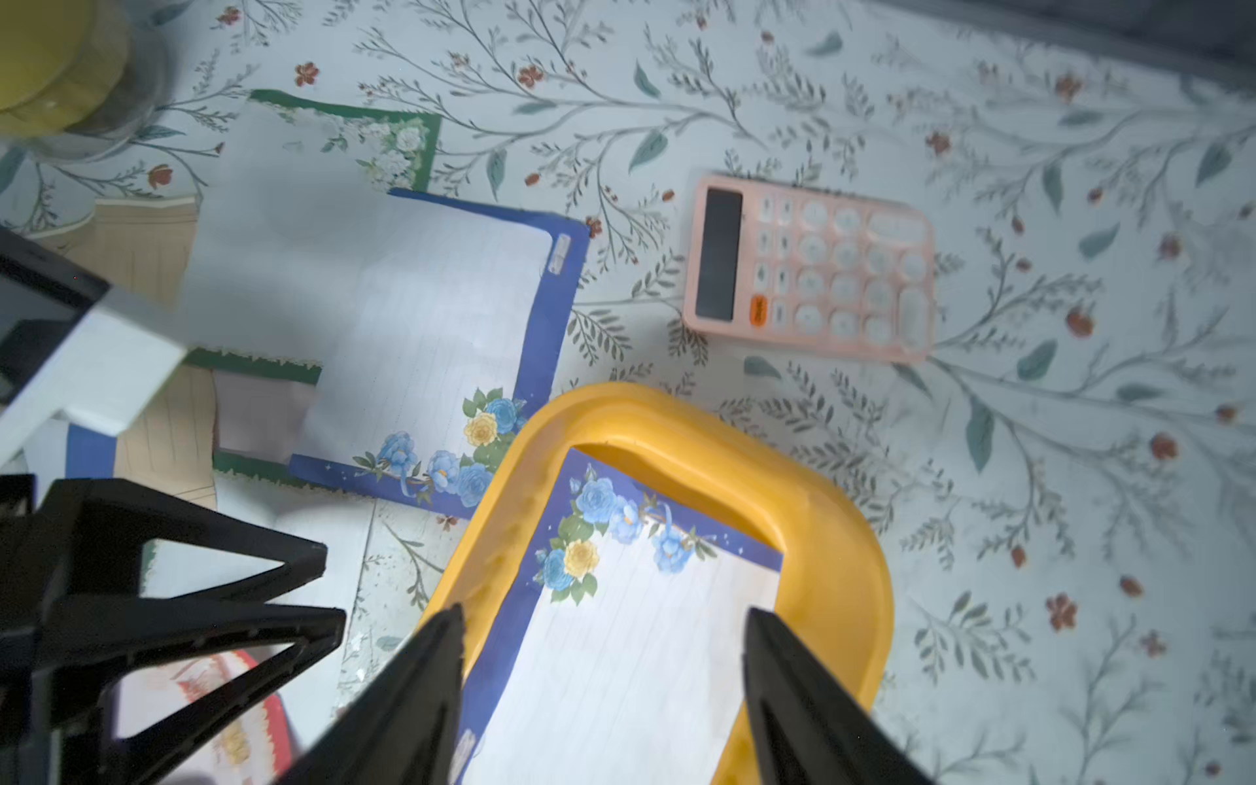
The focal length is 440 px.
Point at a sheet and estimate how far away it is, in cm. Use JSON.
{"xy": [612, 649], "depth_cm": 22.2}
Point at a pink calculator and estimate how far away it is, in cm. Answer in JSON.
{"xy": [808, 268], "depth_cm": 25.5}
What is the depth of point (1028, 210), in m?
0.277
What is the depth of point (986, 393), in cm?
25.8
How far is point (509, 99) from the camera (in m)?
0.288
